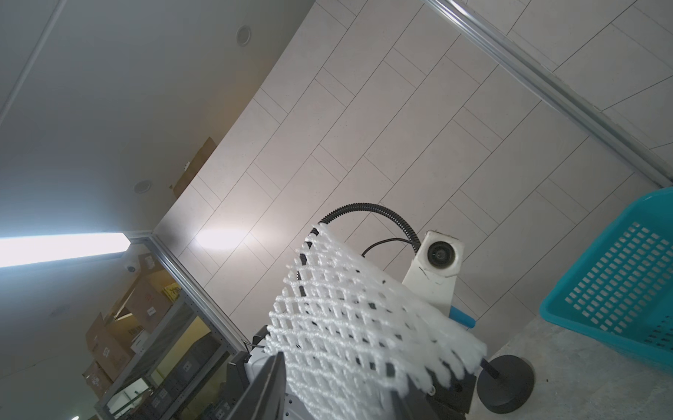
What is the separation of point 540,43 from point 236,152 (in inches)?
32.20

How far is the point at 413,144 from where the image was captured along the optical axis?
691 millimetres

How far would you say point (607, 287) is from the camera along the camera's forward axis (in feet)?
1.314

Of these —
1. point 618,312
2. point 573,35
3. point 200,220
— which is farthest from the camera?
point 200,220

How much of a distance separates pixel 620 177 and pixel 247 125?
3.196 feet

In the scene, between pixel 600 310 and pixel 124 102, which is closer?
pixel 600 310

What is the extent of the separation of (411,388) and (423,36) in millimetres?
798

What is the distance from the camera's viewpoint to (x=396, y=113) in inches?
27.55

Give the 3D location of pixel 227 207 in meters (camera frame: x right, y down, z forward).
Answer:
(-0.358, -0.005, 0.811)

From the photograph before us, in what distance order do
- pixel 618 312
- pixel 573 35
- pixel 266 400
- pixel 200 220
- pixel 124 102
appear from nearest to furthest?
pixel 266 400, pixel 618 312, pixel 573 35, pixel 200 220, pixel 124 102

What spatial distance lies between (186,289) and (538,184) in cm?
106.1

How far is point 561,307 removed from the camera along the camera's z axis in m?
0.405

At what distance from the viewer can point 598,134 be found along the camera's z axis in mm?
586

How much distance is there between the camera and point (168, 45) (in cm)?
118.5

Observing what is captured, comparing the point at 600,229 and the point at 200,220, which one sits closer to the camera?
the point at 600,229

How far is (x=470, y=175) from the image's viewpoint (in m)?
0.659

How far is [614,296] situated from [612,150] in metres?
0.369

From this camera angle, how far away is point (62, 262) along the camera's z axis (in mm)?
579

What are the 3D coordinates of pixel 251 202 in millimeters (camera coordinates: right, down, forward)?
(-272, -21, 793)

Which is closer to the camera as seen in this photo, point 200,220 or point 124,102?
point 200,220

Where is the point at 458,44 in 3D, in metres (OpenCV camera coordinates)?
(0.309, -0.391, 0.663)

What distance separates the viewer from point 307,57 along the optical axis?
75.5 cm

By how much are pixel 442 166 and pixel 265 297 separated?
0.633 meters
